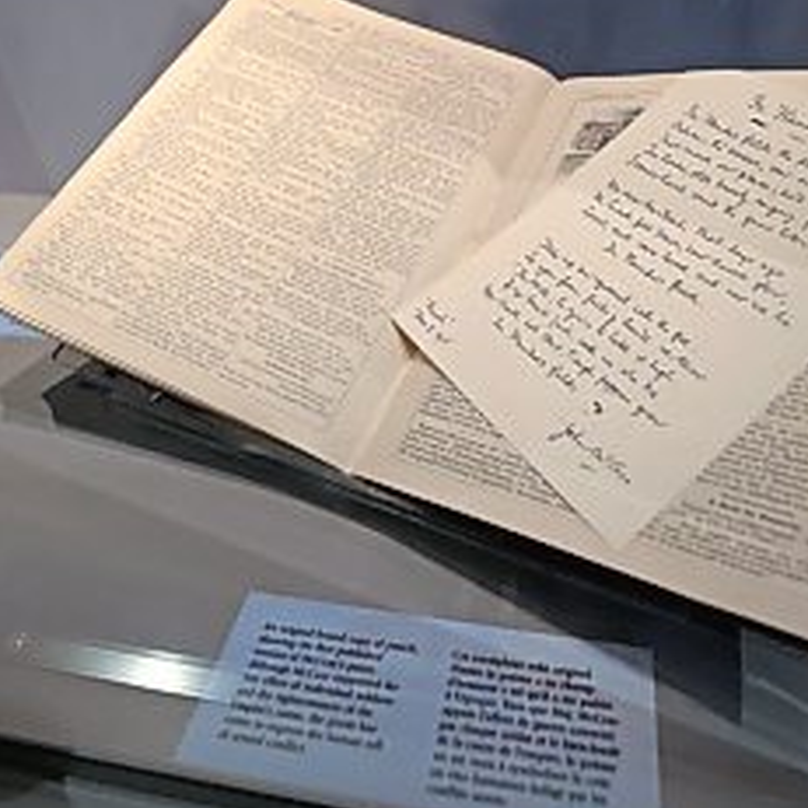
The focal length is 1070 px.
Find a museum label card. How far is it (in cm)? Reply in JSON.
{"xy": [438, 722], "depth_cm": 38.8}
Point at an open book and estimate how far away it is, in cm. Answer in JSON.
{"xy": [404, 194], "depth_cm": 48.3}
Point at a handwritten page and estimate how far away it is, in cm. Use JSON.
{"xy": [683, 285], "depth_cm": 41.6}
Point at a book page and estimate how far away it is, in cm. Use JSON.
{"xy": [788, 463], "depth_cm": 36.5}
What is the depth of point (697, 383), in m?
0.391
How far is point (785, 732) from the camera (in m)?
0.383
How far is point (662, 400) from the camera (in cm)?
39.1
